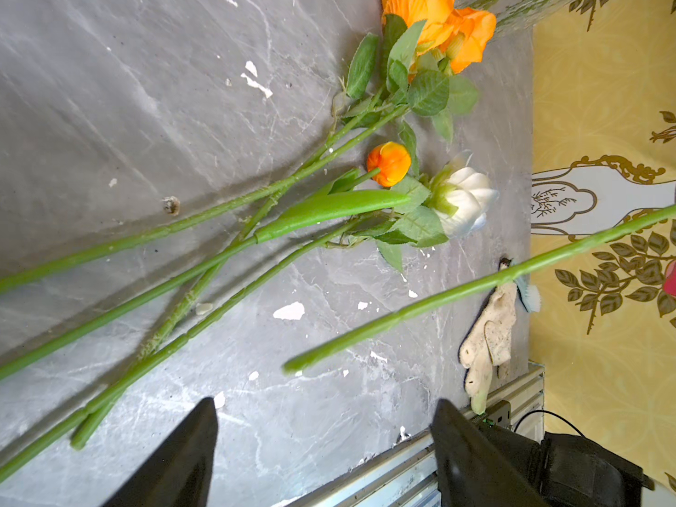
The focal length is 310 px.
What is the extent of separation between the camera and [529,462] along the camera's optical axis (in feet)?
1.214

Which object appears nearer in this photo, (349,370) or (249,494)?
(249,494)

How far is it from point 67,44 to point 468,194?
0.994ft

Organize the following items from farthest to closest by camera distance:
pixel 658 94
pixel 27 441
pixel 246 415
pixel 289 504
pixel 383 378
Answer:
pixel 658 94 > pixel 383 378 > pixel 289 504 > pixel 246 415 > pixel 27 441

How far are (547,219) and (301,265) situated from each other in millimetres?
634

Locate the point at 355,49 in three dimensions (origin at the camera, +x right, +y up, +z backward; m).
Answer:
(0.015, 0.170, -0.269)

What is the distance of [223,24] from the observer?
0.184 meters

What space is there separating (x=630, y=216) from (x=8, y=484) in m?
0.811

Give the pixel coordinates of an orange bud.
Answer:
(390,162)

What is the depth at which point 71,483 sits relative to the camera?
13.9cm

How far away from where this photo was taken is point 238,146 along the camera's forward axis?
0.193 metres

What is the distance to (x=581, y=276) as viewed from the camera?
2.036 ft

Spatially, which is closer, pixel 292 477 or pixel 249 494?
pixel 249 494

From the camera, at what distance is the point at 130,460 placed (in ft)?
0.509

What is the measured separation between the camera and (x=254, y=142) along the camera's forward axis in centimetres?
20.1

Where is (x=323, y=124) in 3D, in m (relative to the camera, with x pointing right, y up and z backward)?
(-0.012, 0.098, -0.244)

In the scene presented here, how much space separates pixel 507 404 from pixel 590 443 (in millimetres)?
141

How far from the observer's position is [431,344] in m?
0.360
